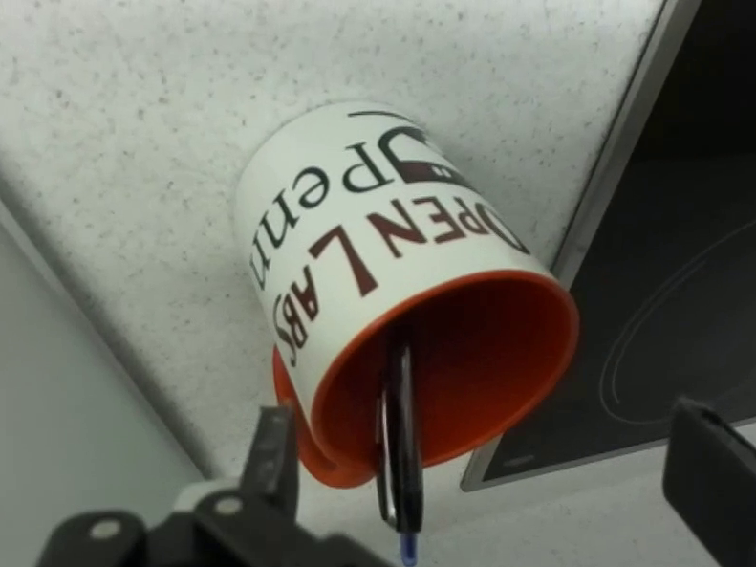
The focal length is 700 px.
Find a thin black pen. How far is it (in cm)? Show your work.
Pixel: (402, 441)
Endpoints: (400, 337), (400, 536)
Span in pixels = 536 - 337 = 199 px
Actual span: about 6.2 cm
Distance = focal length * actual span / span in pixels = 700 * 6.2 / 199 = 21.8 cm
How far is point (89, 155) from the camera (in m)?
0.222
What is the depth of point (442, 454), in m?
0.234
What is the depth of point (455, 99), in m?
0.254
